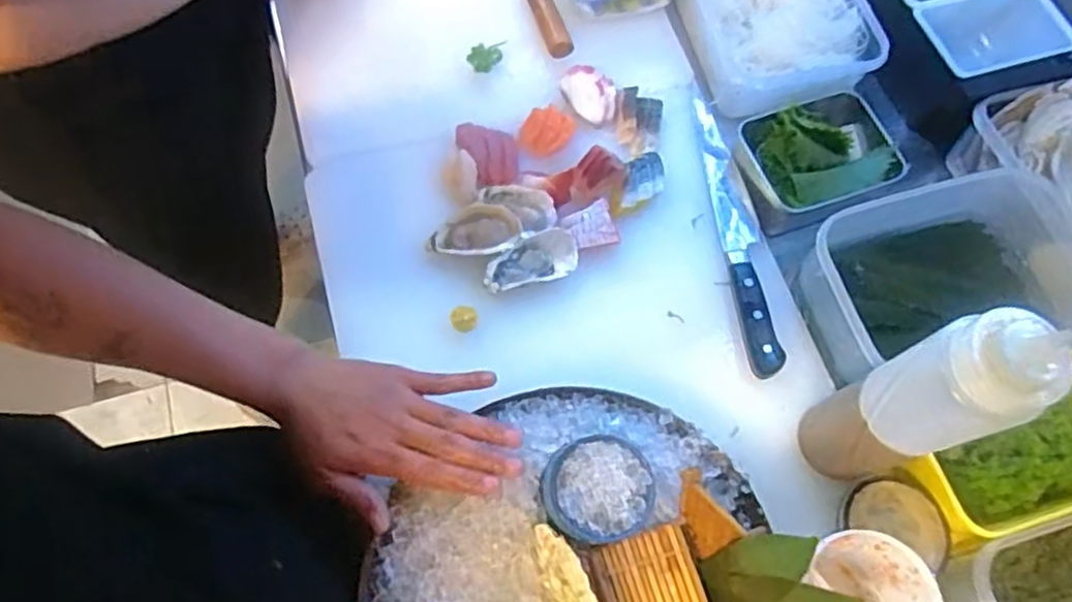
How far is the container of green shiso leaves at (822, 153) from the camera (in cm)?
70.3
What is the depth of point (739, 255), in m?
0.664
